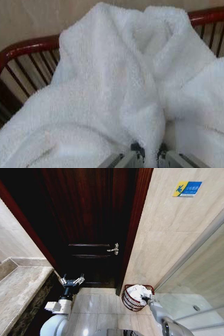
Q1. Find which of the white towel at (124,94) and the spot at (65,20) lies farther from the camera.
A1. spot at (65,20)

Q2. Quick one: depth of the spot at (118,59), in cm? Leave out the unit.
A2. 20.7

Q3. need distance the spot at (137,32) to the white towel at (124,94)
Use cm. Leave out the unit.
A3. 5.6

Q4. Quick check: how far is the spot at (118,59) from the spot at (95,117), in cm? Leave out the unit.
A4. 5.1

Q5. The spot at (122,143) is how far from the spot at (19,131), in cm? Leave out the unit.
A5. 11.3

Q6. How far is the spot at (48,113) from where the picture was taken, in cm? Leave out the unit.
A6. 22.6

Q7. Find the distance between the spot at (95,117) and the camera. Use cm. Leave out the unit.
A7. 21.3

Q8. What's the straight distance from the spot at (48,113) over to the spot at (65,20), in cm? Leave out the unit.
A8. 9.8

